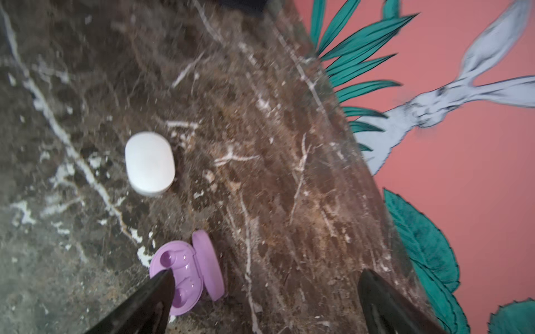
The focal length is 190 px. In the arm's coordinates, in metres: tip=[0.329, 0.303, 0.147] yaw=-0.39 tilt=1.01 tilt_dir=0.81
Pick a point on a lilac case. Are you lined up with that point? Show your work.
Lilac case: at (188, 266)
Where the gripper would land if lowered straight down: (213, 275)
Error right in the image ≈ -0.015 m
Error up in the image ≈ 0.007 m
Image right, in the arm's axes = (cos(yaw), sin(yaw)) = (cos(-0.39), sin(-0.39)) = (0.925, -0.380)
Image up, in the arm's axes = (-sin(yaw), cos(yaw)) = (0.380, 0.925)
Move = error right × image right + error up × image up = -0.015 × (0.925, -0.380) + 0.007 × (0.380, 0.925) = (-0.011, 0.012) m
Target = tip + move = (0.329, 0.303) + (-0.011, 0.012) = (0.318, 0.315) m
Distance to move = √((-0.011)² + 0.012²) = 0.016 m
Lined up (within 0.02 m)? 0.016 < 0.02, so yes
